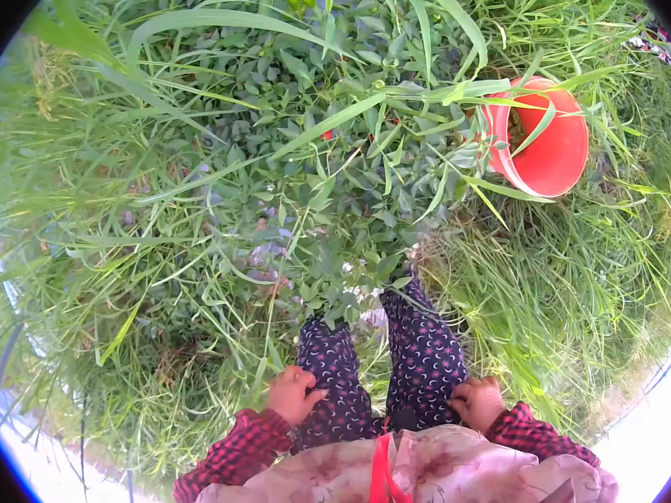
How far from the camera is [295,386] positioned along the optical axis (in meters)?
0.39

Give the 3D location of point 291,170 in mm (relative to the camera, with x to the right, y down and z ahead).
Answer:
(-97, -180, 548)

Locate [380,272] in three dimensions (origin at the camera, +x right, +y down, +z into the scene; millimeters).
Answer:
(89, 42, 511)

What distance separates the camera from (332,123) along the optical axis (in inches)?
11.68

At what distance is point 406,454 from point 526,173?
0.91 m

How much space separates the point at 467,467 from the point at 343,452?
0.13m

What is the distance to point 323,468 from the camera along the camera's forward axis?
0.19 meters

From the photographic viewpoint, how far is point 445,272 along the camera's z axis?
726 millimetres

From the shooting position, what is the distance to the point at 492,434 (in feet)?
0.87

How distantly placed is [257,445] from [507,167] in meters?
0.73

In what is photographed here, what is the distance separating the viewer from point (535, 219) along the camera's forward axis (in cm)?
73.2

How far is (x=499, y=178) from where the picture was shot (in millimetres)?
773

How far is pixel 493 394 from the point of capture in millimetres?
320

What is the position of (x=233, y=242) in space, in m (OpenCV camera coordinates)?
(-0.265, -0.025, 0.638)

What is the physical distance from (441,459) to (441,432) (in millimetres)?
54

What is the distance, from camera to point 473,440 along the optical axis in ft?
0.57
